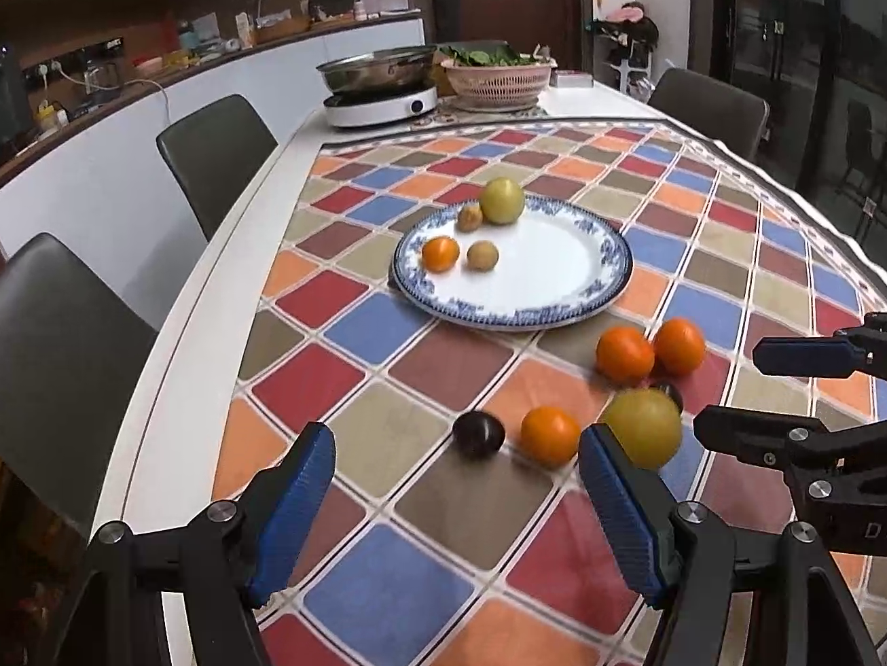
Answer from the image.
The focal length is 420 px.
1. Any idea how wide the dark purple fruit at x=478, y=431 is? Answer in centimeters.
Looks like 3cm.
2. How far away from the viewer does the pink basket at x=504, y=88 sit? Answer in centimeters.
Around 73cm.
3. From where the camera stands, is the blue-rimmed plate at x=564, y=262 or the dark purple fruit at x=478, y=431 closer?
That's the dark purple fruit.
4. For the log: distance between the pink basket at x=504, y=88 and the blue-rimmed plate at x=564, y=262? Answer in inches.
Roughly 21in in a straight line.
